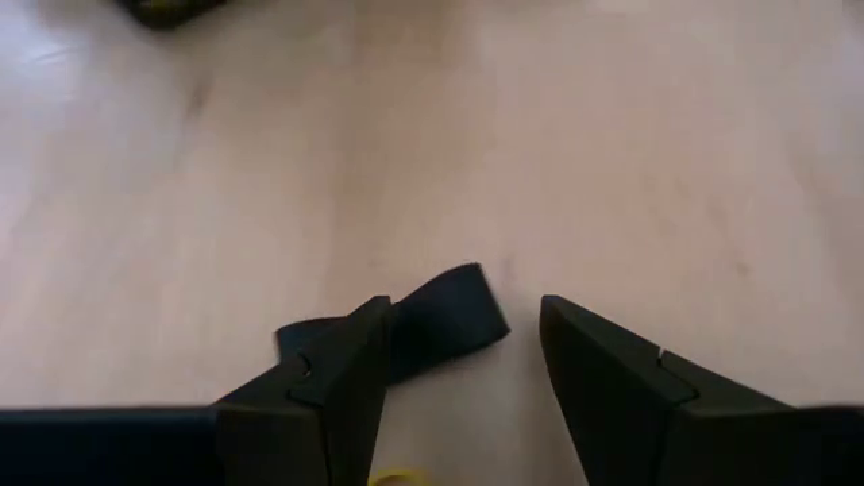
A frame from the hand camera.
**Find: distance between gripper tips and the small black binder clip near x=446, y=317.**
0.007 m

